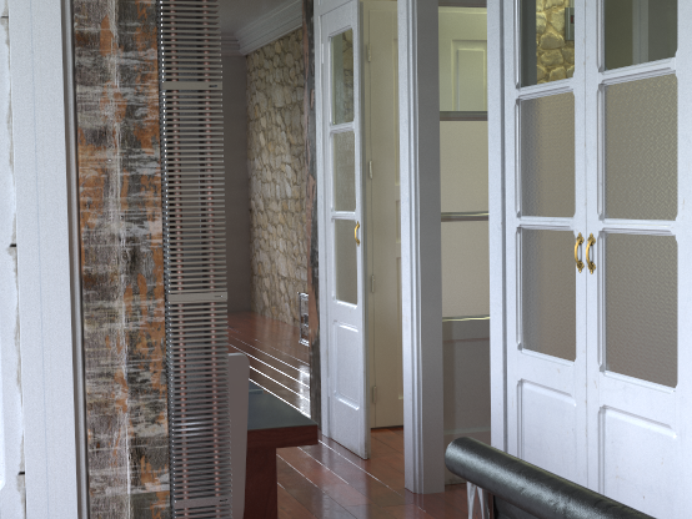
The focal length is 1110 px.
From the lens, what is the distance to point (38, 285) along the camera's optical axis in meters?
2.02

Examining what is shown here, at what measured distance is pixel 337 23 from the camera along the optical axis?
5.42 metres

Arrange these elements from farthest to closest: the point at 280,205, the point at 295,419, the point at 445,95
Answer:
the point at 280,205
the point at 445,95
the point at 295,419

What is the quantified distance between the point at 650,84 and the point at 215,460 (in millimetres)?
1691

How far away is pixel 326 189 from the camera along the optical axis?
18.6 ft

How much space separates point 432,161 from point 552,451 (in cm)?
146

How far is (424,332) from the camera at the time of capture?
4.65 m

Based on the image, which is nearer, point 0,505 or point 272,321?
point 0,505

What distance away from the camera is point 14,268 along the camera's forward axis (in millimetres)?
2011

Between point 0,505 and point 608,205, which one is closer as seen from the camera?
point 0,505

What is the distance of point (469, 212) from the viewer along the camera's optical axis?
4.82 metres

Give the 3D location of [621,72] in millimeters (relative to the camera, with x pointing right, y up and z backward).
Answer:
(776, 528, -3178)

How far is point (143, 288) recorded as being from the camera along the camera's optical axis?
2.07 meters

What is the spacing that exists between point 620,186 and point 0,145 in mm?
1885

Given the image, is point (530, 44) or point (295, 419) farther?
point (530, 44)

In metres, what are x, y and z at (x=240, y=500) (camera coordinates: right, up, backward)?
(-0.25, -0.57, -2.61)

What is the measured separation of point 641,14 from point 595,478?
1369mm

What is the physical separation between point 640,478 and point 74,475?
1.77 m

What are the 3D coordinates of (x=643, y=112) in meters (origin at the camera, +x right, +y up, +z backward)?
(0.82, 0.41, -3.11)

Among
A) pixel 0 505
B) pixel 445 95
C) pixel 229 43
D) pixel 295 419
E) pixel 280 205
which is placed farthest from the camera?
pixel 229 43

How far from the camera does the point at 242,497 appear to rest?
2.61 m

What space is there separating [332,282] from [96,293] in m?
3.64

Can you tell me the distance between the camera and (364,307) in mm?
5248
